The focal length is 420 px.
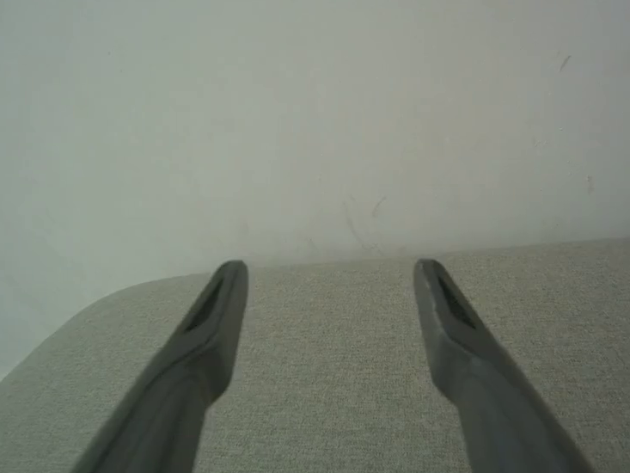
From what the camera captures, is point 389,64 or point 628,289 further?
point 389,64

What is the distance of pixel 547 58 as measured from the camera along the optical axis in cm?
36.0

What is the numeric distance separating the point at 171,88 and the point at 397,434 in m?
0.401

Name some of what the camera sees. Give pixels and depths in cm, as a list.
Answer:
- pale wall (314, 85): 41.8 cm

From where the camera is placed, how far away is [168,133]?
0.482 metres

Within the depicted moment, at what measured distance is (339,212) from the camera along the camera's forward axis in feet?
1.645

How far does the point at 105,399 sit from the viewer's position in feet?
1.036

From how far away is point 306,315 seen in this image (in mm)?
329

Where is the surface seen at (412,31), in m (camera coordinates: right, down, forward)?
(0.089, -0.189, 0.372)

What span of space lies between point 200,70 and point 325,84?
0.131m

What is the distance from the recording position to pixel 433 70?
1.271ft

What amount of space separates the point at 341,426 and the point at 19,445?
23.0cm

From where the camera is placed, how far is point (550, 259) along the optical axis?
11.66 inches

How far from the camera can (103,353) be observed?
37.7 cm

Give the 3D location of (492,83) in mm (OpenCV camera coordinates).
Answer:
(169, -146, 383)

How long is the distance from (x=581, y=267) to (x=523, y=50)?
0.687ft

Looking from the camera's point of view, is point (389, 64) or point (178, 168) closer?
point (389, 64)

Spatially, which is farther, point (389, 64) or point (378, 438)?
point (389, 64)
